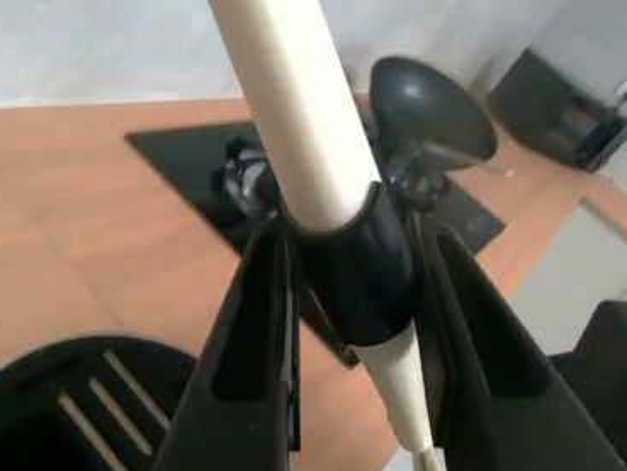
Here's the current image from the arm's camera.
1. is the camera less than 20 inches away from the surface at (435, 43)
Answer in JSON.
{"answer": false}
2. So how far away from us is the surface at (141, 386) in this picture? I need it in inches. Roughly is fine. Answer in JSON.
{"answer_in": 10}
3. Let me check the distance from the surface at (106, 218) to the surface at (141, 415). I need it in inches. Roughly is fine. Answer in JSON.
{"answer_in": 17}
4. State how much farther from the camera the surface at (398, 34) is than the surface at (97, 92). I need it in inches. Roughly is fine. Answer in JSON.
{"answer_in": 17}
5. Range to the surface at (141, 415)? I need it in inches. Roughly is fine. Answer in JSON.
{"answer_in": 9}
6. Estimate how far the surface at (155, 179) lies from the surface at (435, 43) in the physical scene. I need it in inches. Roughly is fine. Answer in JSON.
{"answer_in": 34}
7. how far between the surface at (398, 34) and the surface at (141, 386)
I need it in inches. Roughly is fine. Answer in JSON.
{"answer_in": 41}
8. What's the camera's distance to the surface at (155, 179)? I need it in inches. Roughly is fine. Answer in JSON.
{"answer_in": 27}
